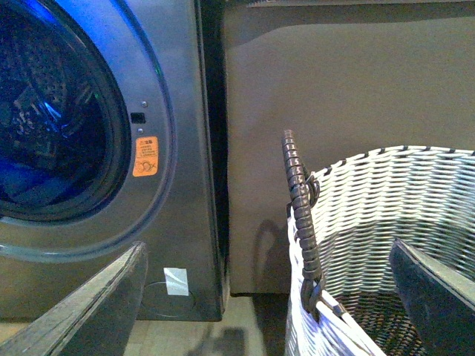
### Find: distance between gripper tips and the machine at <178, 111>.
0.31 m

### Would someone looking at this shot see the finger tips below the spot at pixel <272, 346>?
no

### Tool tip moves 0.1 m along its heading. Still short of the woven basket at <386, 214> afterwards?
yes

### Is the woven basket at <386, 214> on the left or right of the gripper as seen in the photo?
right

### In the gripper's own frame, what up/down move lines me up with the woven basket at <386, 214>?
down 0.20 m

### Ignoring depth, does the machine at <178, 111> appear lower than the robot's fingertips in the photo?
no

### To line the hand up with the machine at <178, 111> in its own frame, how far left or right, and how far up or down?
left 0.08 m / down 0.04 m

